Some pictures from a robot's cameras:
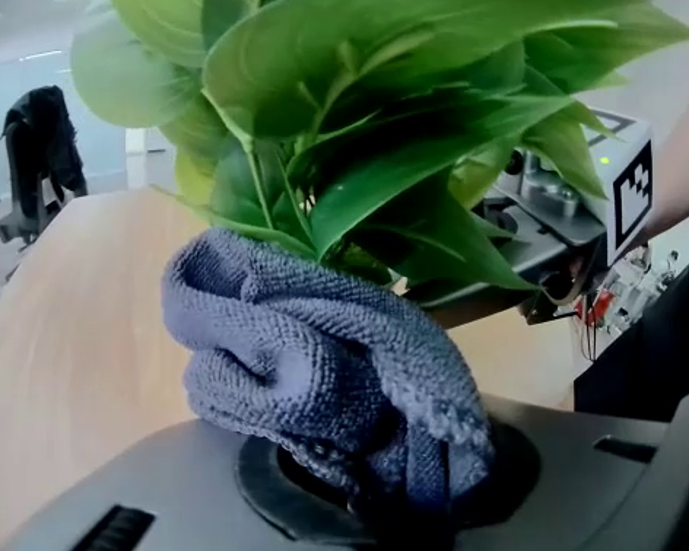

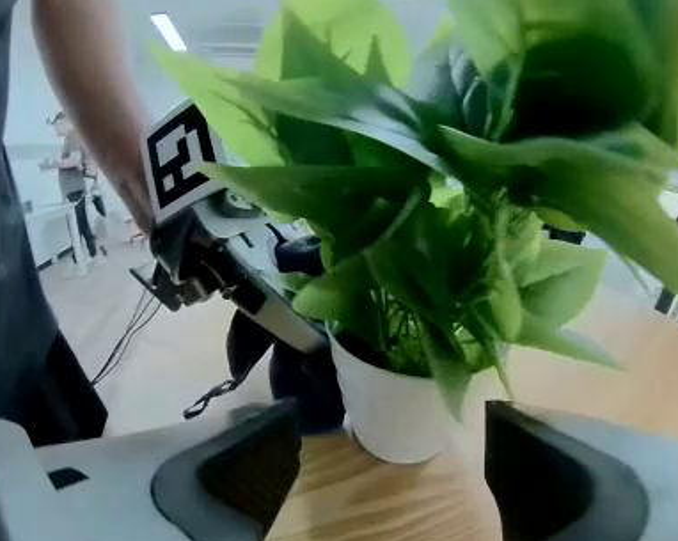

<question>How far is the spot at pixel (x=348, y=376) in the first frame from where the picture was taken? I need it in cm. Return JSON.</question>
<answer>{"estimate_cm": 6.8}</answer>
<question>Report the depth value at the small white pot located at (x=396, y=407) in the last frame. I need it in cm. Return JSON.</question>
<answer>{"estimate_cm": 15.2}</answer>
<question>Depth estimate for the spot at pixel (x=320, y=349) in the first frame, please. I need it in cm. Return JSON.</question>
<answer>{"estimate_cm": 6.7}</answer>
